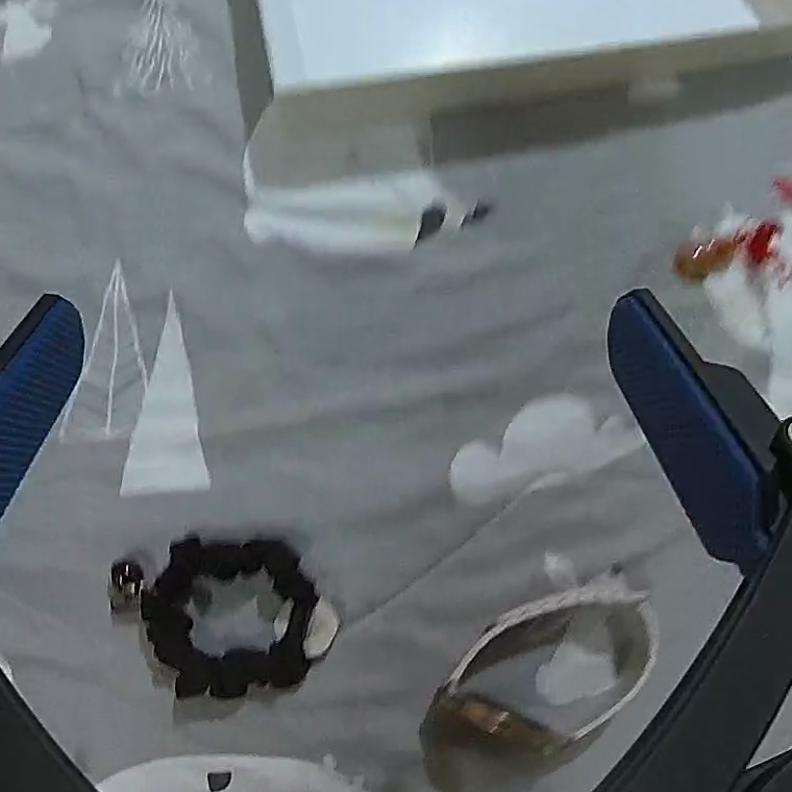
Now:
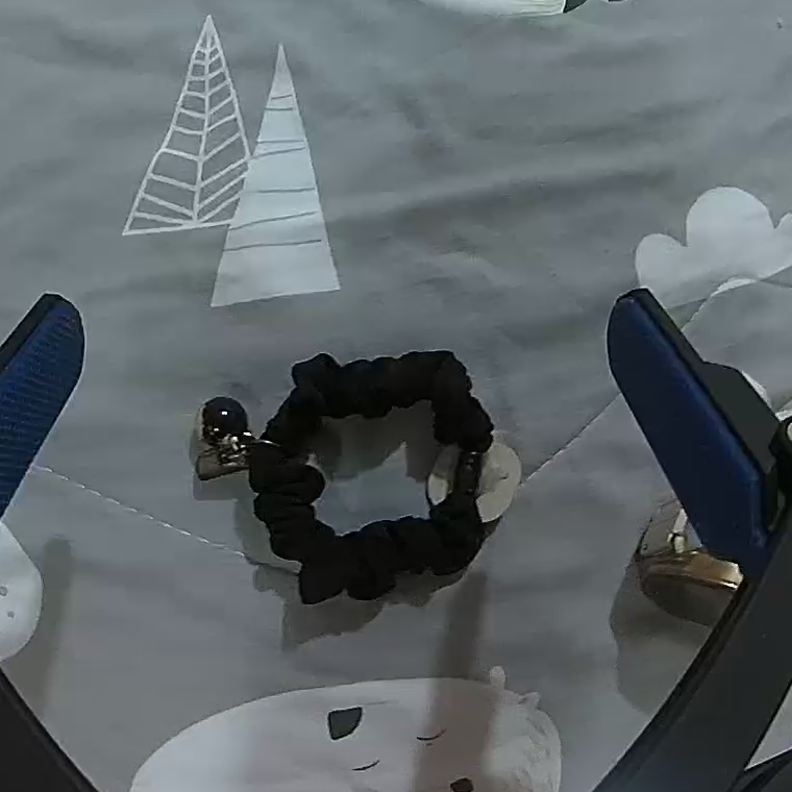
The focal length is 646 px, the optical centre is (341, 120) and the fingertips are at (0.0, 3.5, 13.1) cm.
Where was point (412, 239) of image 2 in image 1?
[267, 448]
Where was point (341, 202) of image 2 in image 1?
[214, 420]
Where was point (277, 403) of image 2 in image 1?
[163, 565]
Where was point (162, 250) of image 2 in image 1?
[86, 451]
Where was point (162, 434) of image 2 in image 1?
[87, 578]
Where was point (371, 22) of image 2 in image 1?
[245, 265]
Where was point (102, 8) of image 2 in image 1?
[38, 249]
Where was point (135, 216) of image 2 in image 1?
[67, 425]
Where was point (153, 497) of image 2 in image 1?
[79, 618]
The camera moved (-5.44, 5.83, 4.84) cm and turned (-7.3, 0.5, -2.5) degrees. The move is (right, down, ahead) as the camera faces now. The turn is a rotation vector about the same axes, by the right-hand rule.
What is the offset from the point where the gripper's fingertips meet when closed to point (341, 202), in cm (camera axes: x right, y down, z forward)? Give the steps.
Same point in image 1: (214, 420)
Lens distortion: too large to triangulate
Depth ≈ 18.5 cm
Right of the camera = (x − centre x) × depth / focal length = (341 − 341) × 18.5 / 646 = 0.0 cm
Down from the camera = (y − centre y) × depth / focal length = (202 − 120) × 18.5 / 646 = 2.3 cm
Offset = (right, down, depth) − fingertips = (0.0, 2.3, 18.5) − (0.0, 3.5, 13.1) = (0.0, -1.2, 5.4) cm
Between the fingers? no
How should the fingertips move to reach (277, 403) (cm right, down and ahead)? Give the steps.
Same point in image 1: (163, 565)
Lens distortion: too large to triangulate
Depth ≈ 15.5 cm
Right of the camera ≈ -1.6 cm
Down from the camera ≈ 7.3 cm
Offset = (right, down, depth) − fingertips = (-1.6, 7.3, 15.5) − (0.0, 3.5, 13.1) = (-1.6, 3.8, 2.4) cm
Between the fingers? no
